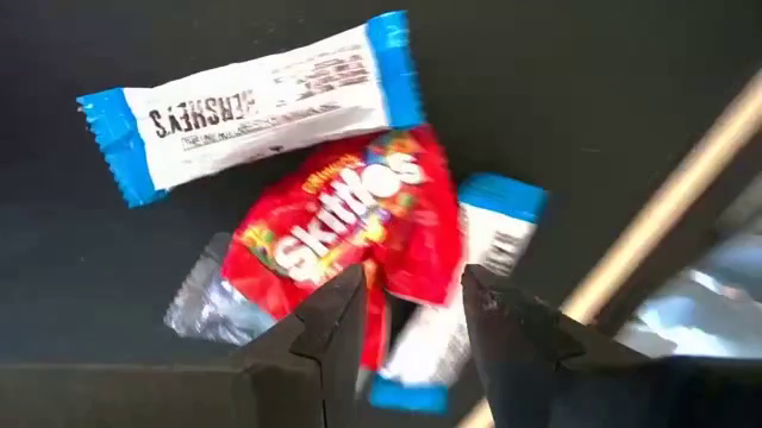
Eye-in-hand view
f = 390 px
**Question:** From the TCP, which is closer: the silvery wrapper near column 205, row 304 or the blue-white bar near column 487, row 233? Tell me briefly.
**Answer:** The blue-white bar is nearer.

